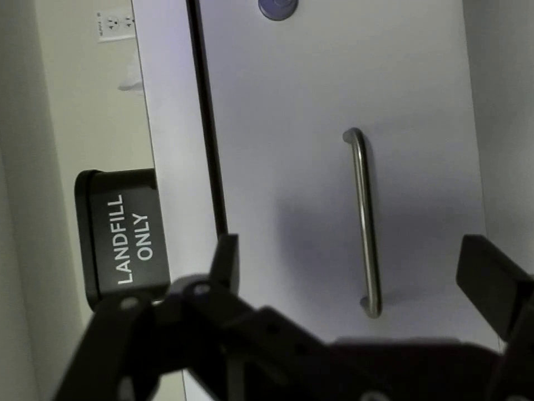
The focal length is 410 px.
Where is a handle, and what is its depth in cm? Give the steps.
Pixel: (365, 217)
Endpoints: (353, 127), (373, 318)
Size in the image = √((373 - 353)² + (318 - 127)²) = 192 px
Physical size ≈ 11.2 cm
Depth = focal length × physical size / size in the image = 410 × 11.2 / 192 = 23.9 cm
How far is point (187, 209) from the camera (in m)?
0.29
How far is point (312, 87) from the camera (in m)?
0.25
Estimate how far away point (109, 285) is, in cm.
50.4
